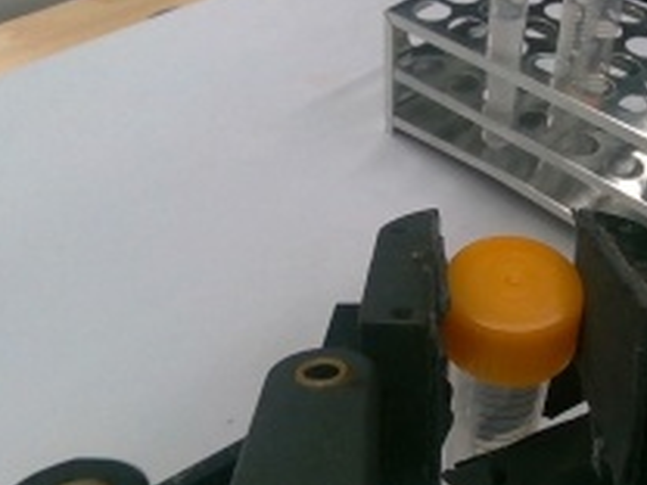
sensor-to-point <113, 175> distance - 14.5 inches
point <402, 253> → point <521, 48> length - 9.0 inches
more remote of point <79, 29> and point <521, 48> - point <79, 29>
